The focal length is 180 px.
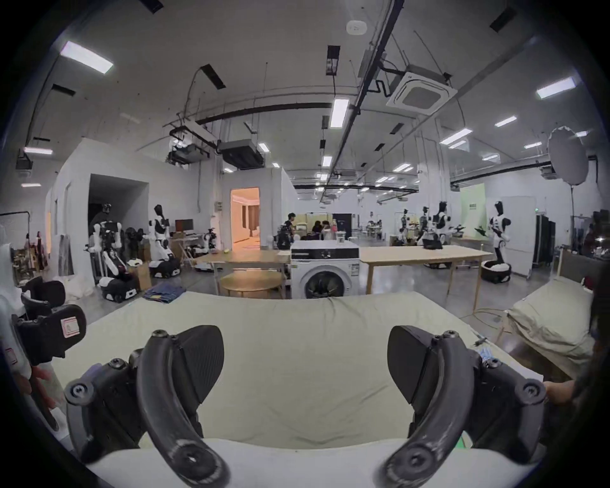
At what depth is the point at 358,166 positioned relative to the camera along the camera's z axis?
26.861 ft

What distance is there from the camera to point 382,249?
76.86 inches

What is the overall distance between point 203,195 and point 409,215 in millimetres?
7775

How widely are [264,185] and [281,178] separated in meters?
0.690

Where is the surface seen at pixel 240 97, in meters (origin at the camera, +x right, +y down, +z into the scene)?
(-1.573, -3.577, 3.279)

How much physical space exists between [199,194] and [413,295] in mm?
6710

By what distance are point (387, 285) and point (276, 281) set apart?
2.110m

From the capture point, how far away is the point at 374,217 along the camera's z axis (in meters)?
7.534

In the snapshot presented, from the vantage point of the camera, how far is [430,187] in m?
5.317

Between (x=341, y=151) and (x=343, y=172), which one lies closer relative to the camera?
(x=341, y=151)

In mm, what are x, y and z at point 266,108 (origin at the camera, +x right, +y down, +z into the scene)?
(-879, -3090, 3297)

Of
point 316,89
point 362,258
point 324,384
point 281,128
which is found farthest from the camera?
point 281,128

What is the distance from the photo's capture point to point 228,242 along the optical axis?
21.424 ft

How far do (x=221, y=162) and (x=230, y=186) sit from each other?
101.4 centimetres

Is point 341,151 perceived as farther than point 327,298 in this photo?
Yes

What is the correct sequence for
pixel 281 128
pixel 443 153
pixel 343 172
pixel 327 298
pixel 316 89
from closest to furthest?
pixel 327 298 → pixel 316 89 → pixel 443 153 → pixel 281 128 → pixel 343 172

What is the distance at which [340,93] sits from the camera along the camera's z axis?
324.7 cm

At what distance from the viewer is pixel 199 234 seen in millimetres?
5468

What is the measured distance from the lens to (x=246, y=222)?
7.084m

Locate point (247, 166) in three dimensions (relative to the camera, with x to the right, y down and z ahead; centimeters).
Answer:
(-207.4, -280.7, 590.3)

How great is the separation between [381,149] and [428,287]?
779.9 centimetres

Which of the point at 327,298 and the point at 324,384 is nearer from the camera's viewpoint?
the point at 324,384

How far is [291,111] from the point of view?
5.384 metres
